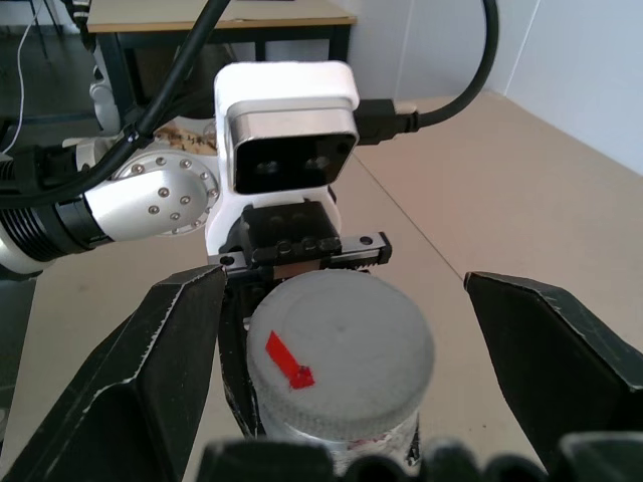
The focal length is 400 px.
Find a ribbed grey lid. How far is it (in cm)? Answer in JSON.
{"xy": [338, 351], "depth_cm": 10.0}
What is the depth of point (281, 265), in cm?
14.7
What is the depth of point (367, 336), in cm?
10.3
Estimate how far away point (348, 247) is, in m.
0.167
